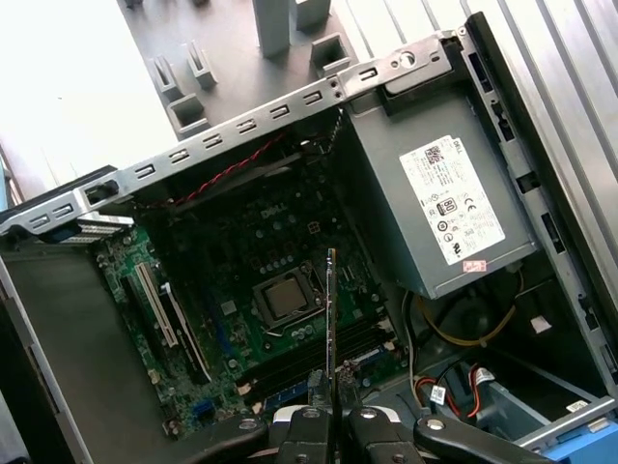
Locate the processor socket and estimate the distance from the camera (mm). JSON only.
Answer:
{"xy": [287, 302], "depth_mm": 378}

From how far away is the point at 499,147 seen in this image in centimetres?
24.3

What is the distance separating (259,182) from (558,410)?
0.267 m

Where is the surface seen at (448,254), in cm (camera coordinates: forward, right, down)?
(24.7, 9.1, 1.1)

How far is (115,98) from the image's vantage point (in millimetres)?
395

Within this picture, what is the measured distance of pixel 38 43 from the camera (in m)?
0.394

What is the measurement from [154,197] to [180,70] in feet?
0.667

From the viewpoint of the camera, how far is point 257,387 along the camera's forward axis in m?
0.373

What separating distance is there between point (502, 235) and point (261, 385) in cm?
25.8

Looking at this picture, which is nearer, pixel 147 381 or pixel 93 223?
pixel 93 223

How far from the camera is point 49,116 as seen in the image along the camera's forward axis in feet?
1.288

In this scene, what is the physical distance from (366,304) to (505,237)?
0.169m

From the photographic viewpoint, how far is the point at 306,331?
1.238 feet

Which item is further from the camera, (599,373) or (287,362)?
(287,362)

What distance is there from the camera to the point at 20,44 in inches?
15.48

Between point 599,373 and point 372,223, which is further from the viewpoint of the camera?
point 372,223

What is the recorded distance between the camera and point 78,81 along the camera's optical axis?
0.394 m

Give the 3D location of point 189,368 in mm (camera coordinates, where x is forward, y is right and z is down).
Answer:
(378, -117, 130)
